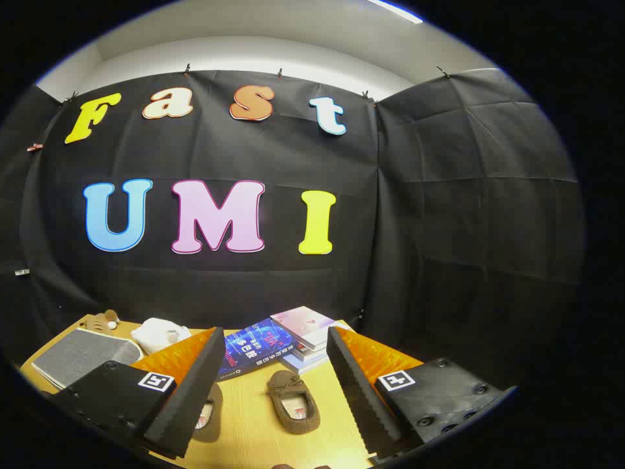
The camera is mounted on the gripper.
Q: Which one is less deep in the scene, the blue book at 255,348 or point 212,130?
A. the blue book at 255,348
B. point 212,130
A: A
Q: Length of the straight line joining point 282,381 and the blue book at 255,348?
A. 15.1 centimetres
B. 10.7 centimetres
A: A
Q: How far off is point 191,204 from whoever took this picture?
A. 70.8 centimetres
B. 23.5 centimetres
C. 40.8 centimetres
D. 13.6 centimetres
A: A
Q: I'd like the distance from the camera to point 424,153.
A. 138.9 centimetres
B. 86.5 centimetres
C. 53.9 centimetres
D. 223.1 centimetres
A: B
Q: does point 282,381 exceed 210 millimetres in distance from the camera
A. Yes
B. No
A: A
